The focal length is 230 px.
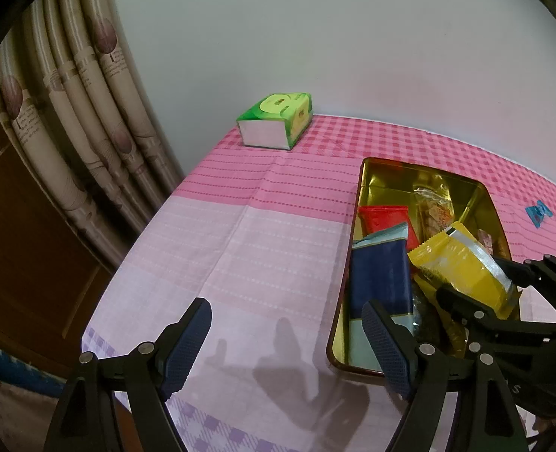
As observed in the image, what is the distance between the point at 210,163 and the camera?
0.39 m

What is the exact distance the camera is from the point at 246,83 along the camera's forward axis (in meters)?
0.47

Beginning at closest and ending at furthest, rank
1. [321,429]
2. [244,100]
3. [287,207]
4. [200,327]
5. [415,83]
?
1. [200,327]
2. [321,429]
3. [287,207]
4. [415,83]
5. [244,100]

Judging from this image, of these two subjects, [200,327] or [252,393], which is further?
[252,393]

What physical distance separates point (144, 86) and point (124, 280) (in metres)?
0.64

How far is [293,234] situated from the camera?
0.26 m

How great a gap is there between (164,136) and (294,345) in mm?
782

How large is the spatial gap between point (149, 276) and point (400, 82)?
536mm

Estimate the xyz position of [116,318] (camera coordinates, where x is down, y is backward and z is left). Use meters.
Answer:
(0.111, -0.217, 0.201)

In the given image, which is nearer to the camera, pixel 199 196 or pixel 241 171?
pixel 199 196

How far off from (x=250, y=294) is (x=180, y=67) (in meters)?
0.61

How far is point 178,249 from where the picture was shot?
27.4 cm

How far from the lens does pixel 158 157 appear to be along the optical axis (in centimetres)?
69.7

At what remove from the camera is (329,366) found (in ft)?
0.54

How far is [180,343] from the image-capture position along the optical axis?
0.07 metres

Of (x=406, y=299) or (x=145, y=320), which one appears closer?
(x=406, y=299)

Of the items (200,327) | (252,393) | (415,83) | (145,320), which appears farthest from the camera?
(415,83)

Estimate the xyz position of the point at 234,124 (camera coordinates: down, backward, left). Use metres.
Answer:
(-0.276, -0.576, 0.118)

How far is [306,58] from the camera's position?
379 mm

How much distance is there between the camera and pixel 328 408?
13.9 cm

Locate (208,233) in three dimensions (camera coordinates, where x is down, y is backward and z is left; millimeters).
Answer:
(9, -283, 88)

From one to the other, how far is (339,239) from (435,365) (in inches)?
7.81

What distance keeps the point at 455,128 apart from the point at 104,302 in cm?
69.2
